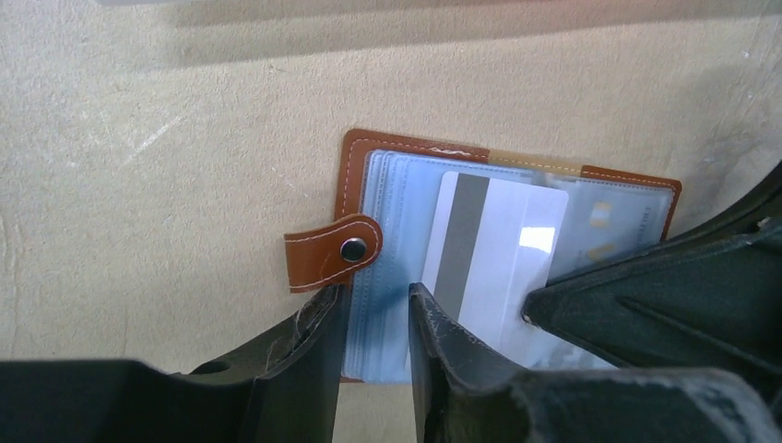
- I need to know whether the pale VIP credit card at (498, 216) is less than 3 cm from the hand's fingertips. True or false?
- false
